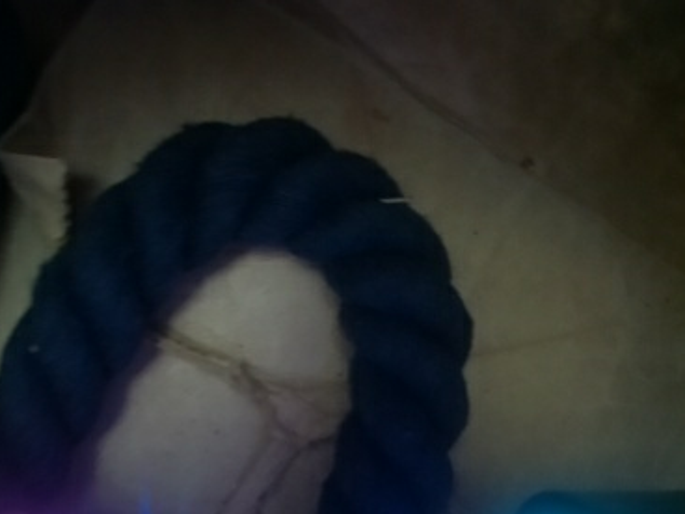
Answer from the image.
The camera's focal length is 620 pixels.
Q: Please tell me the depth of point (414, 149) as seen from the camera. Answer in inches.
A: ~4.6 in
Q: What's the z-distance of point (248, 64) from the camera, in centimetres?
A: ~11.5 cm
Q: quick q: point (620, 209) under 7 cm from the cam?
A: No
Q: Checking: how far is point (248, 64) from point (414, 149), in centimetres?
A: ~3.4 cm
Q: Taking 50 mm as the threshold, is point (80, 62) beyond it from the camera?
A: Yes
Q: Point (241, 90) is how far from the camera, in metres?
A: ~0.114 m
